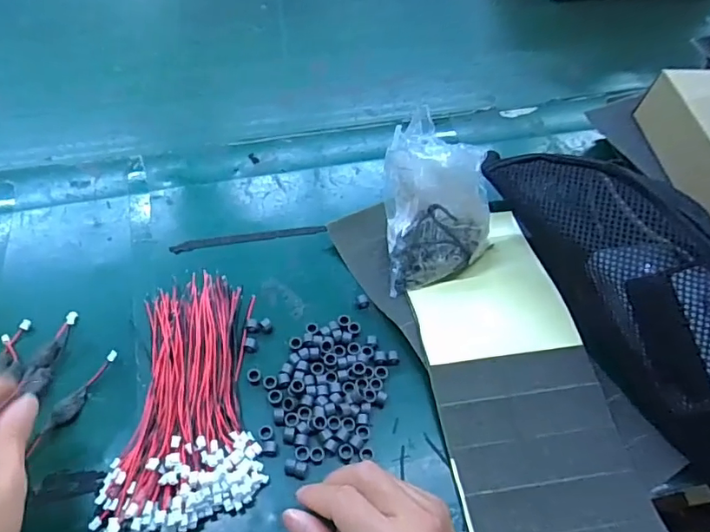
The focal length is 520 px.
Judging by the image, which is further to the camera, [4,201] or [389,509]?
[4,201]

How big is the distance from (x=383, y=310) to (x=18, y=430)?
0.262m

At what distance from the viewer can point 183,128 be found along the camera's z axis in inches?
20.81

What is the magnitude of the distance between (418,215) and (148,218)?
24.4 cm

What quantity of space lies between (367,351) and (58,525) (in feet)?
0.766

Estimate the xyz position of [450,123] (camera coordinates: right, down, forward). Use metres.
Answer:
(0.103, -0.154, 0.564)

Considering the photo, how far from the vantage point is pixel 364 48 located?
0.657 metres

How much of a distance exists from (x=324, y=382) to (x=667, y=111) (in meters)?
0.385

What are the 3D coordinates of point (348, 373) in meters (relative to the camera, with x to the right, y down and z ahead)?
(-0.005, 0.080, 0.384)

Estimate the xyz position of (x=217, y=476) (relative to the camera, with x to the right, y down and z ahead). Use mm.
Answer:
(-87, 132, 321)

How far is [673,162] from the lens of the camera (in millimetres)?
470

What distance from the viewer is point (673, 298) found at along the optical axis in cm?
35.1

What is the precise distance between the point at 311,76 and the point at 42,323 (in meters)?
0.390

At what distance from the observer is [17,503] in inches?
10.05

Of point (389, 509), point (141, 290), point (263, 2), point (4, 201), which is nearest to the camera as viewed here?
point (389, 509)

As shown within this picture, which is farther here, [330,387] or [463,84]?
[463,84]

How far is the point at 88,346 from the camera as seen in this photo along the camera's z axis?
0.389 meters

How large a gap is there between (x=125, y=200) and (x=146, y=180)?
2.8 cm

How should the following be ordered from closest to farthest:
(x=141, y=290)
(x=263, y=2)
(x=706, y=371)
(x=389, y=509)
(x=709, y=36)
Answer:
(x=389, y=509)
(x=706, y=371)
(x=141, y=290)
(x=709, y=36)
(x=263, y=2)

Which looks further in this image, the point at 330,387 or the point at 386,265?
the point at 386,265

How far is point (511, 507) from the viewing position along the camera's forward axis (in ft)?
1.133

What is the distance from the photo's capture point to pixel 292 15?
0.666m

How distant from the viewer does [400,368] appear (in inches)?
15.47
